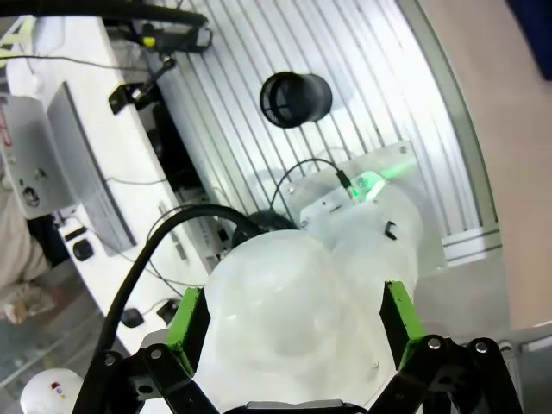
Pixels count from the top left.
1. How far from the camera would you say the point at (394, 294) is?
Depth: 4.8 in.
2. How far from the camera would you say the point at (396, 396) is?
Depth: 2.8 in.
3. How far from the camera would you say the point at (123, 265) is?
Depth: 28.9 in.
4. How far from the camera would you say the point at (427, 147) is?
Depth: 17.3 in.
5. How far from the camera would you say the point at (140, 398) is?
Depth: 3.6 in.
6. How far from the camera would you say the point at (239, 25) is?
Depth: 19.9 in.
